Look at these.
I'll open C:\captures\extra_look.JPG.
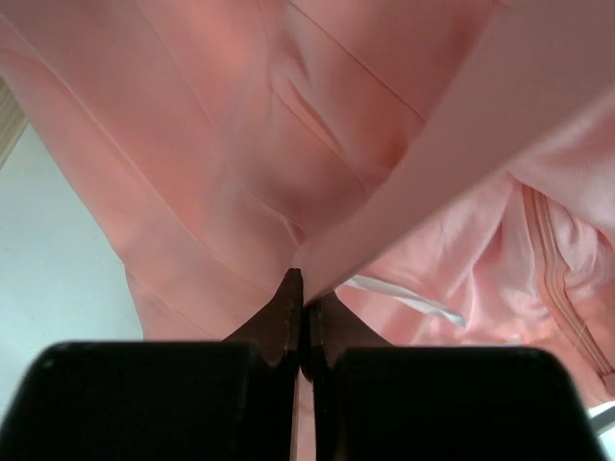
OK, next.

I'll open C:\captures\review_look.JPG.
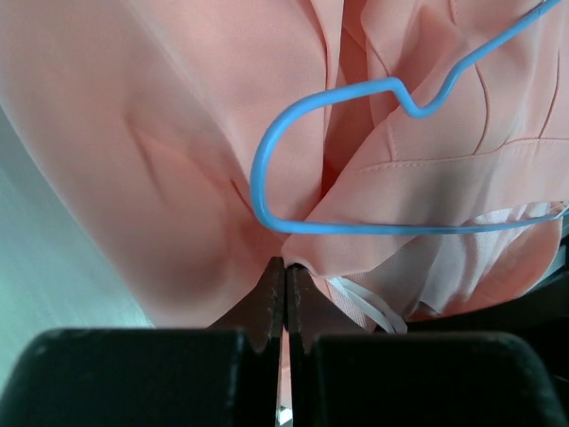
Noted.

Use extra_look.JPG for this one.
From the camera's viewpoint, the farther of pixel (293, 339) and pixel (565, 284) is pixel (565, 284).
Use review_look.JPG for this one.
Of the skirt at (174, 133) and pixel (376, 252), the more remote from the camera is pixel (376, 252).
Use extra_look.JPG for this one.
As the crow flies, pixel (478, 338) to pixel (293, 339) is 157 mm.
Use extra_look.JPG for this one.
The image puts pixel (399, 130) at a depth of 156 mm.
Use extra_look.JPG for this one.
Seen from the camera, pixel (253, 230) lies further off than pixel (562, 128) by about 66 mm.
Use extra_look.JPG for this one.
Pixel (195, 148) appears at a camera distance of 194 mm.
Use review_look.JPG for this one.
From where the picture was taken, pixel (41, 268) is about 131 mm away.
